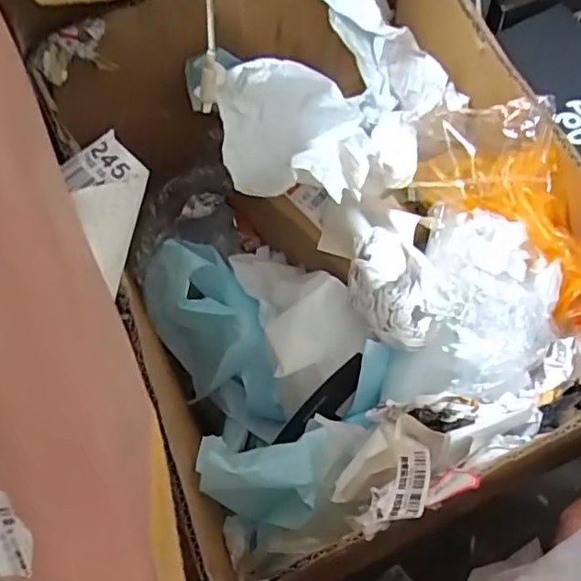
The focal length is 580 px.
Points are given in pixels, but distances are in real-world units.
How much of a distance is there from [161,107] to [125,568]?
470 millimetres

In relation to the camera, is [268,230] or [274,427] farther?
[268,230]

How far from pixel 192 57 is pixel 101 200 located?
0.340 metres

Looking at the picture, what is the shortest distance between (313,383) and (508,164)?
0.683 ft

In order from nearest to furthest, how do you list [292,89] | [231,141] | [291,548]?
[291,548]
[231,141]
[292,89]

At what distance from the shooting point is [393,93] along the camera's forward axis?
0.519 m

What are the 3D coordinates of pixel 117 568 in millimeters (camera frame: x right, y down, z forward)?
(-45, 73, 140)

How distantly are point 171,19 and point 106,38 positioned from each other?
52 mm

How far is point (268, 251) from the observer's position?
56.0 centimetres

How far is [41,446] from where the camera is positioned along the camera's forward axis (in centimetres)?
14.0

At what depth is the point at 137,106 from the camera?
0.540m

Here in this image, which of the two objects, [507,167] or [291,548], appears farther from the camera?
[507,167]

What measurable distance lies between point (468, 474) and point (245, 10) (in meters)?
0.416

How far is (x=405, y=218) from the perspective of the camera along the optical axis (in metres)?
0.462

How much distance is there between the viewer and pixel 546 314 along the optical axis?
37.6 cm

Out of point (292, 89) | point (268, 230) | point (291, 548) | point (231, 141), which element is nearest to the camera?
point (291, 548)

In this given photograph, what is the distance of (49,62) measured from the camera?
472 mm

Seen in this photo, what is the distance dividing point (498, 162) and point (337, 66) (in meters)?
0.187

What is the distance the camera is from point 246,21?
21.02 inches

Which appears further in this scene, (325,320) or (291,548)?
(325,320)

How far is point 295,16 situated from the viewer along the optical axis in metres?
0.524

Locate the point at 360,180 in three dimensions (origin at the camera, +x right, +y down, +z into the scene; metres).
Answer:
(0.049, -0.071, 0.420)

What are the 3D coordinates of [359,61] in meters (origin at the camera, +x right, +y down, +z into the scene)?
(0.059, -0.184, 0.526)
